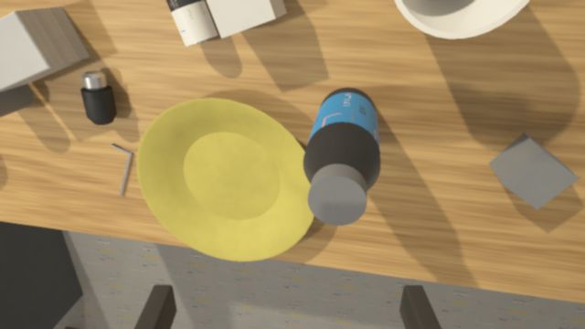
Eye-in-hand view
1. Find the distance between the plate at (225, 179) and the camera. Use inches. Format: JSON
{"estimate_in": 13.5}
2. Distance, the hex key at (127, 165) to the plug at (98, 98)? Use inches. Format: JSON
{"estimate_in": 3.0}
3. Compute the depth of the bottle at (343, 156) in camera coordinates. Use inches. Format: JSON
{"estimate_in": 7.7}
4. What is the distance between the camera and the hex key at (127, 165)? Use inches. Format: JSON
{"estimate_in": 14.1}
